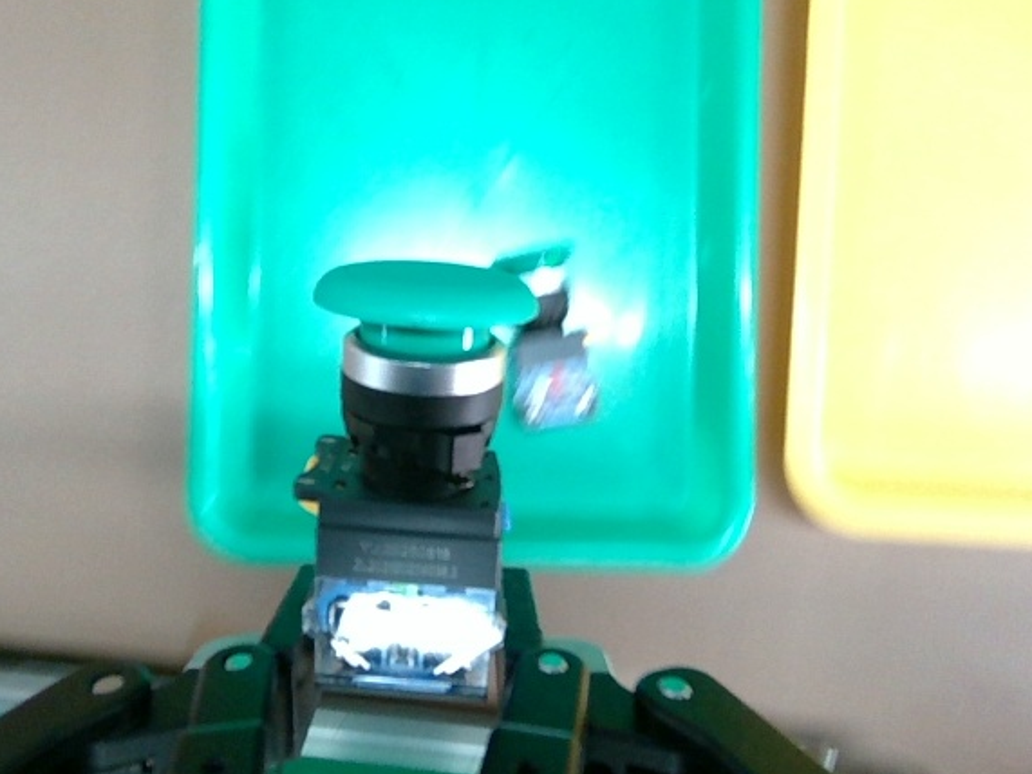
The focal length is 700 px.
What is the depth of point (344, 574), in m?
0.119
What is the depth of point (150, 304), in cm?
32.9
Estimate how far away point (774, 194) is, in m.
0.336
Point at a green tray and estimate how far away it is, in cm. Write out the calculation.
Pixel: (472, 91)
Endpoints: (197, 237), (754, 245)
Size in the image = sqrt((754 - 197)**2 + (245 - 237)**2) = 557 px
True size ~ 24.8 cm
Depth = focal length * true size / size in the image = 700 * 24.8 / 557 = 31.2 cm
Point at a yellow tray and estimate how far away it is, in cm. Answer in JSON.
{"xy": [911, 443], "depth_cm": 33.5}
